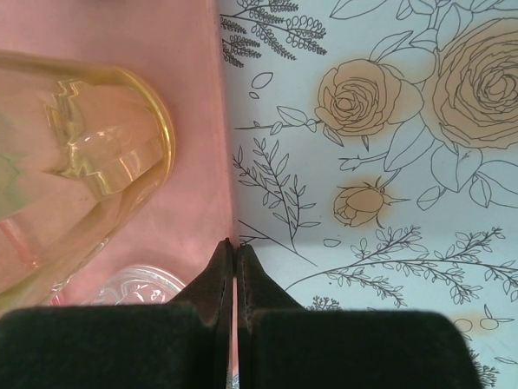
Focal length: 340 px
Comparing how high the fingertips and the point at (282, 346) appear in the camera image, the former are higher.
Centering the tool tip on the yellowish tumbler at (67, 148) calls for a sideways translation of 5 centimetres left.
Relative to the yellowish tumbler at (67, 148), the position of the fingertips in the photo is lower.
